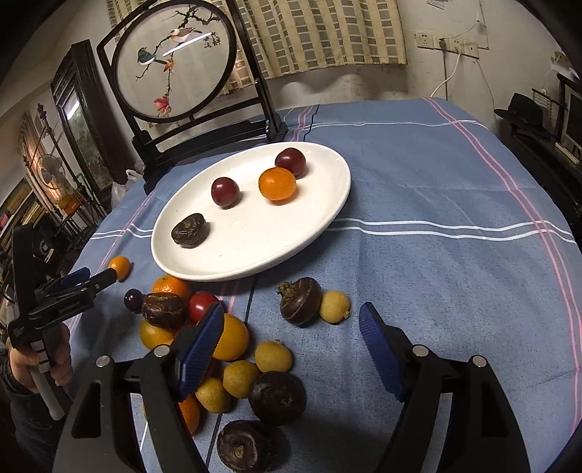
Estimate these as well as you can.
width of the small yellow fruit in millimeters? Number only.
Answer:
22
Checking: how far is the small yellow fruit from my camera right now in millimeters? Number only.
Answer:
150
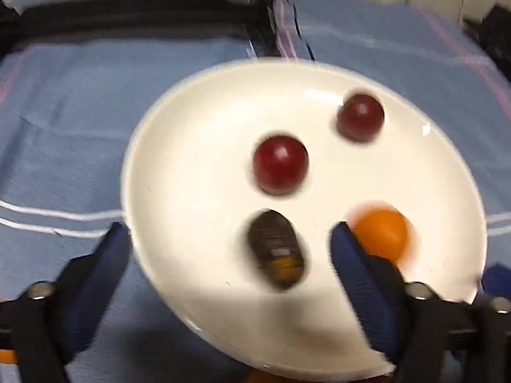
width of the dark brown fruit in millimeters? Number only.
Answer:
25
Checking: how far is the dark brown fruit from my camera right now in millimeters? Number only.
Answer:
155
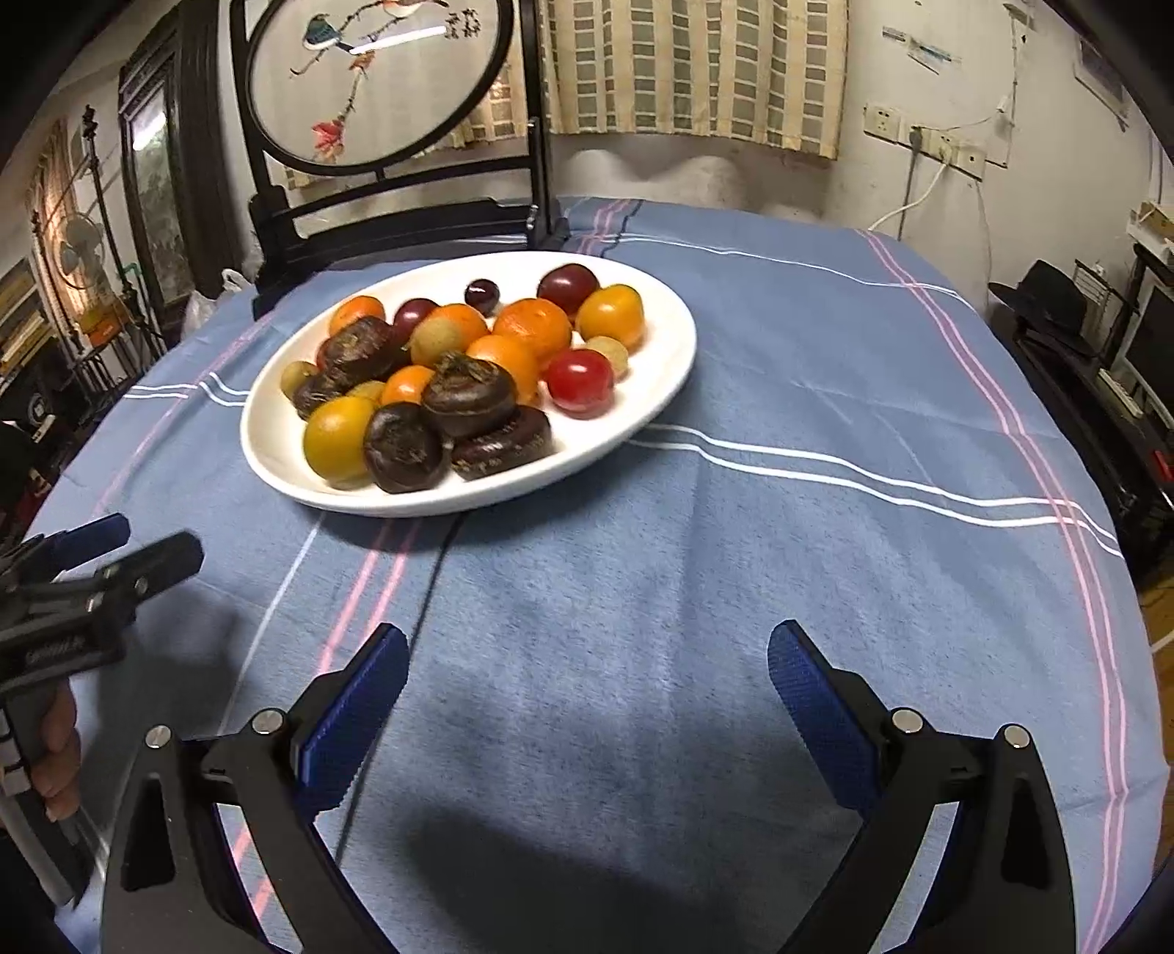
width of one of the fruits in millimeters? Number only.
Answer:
34
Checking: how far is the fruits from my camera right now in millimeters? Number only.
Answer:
162
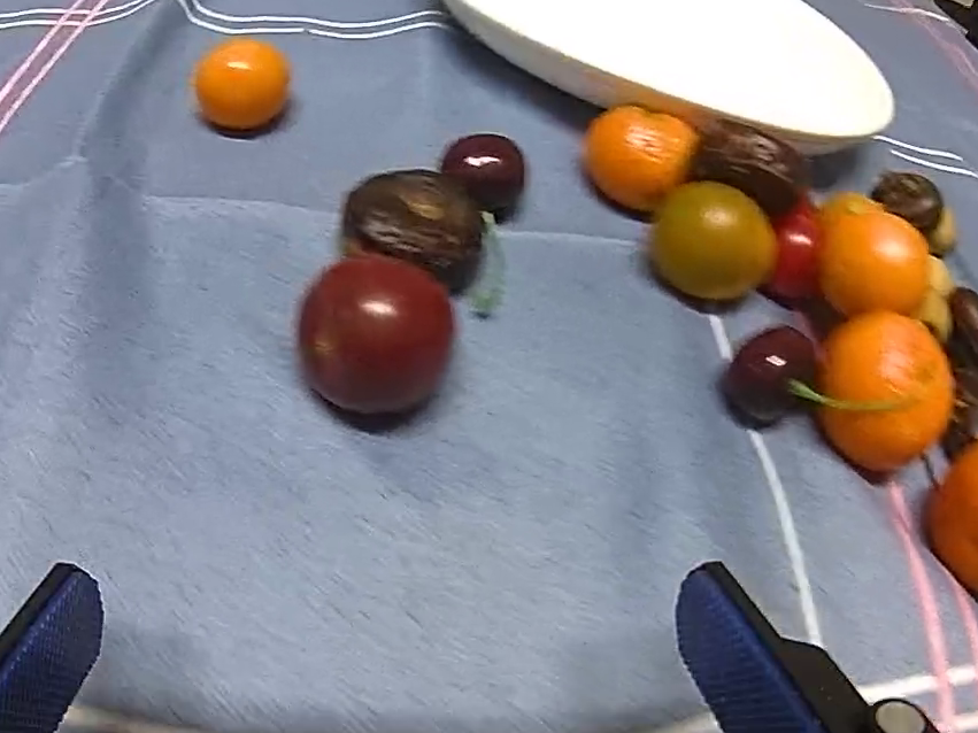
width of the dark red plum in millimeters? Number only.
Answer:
37
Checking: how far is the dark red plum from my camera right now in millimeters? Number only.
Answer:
156
